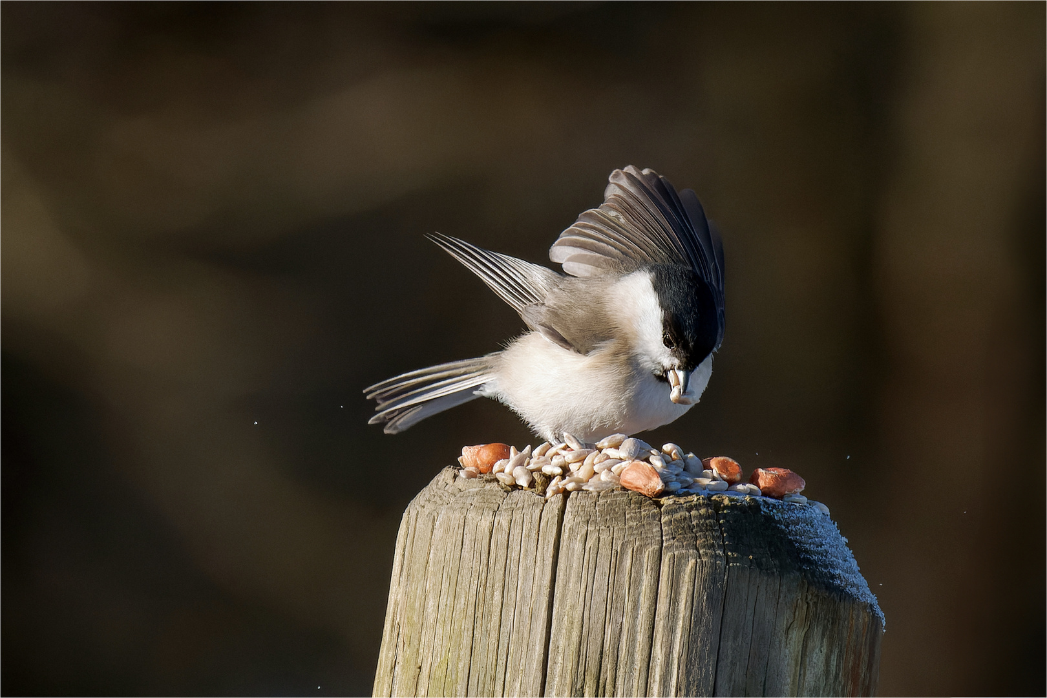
Is the small bird @ 591,322's width under 3.8 cm?

Nope

Where along the depth axis is the small bird @ 591,322, counting from the camera? [cm] Number only.

37.0

I need the length of the small bird @ 591,322. [cm] Number only.

12.3

